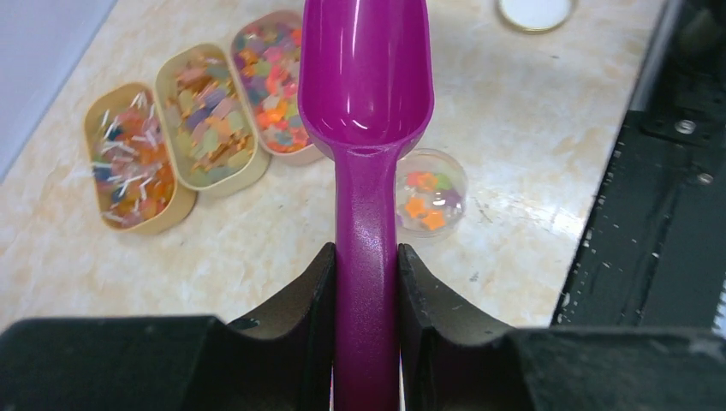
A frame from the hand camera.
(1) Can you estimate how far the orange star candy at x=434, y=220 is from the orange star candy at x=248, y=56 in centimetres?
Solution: 29.7
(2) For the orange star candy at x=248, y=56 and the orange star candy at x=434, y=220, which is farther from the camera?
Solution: orange star candy at x=248, y=56
